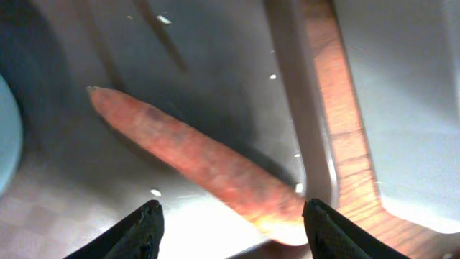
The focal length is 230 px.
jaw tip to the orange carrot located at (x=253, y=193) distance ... 3 centimetres
